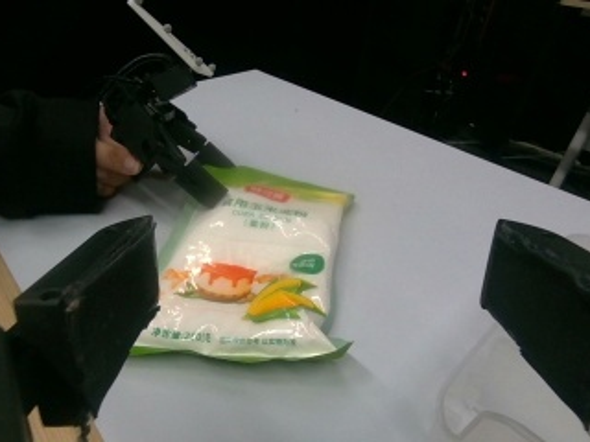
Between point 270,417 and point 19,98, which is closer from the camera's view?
point 270,417

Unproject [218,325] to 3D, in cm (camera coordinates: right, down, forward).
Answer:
(-4.9, 6.7, 25.6)

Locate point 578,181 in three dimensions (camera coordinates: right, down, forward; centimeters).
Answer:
(126.3, -17.7, 182.9)

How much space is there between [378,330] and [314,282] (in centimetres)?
5.8

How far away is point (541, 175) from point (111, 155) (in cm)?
199.2

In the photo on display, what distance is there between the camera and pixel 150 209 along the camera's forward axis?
378 mm

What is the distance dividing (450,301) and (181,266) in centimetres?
20.5

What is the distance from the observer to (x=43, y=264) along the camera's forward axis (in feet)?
1.008

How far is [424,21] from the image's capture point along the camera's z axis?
5.223 feet

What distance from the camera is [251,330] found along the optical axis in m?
0.248

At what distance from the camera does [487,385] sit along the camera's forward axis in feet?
0.820

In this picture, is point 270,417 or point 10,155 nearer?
point 270,417

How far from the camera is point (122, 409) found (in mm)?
222

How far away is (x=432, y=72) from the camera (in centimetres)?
178.6

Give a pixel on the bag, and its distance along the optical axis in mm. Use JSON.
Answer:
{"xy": [259, 267], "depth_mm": 291}

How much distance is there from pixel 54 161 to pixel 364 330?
28.8 centimetres

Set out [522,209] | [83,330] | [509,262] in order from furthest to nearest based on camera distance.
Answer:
1. [522,209]
2. [509,262]
3. [83,330]

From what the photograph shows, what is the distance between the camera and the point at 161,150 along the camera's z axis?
12.30 inches
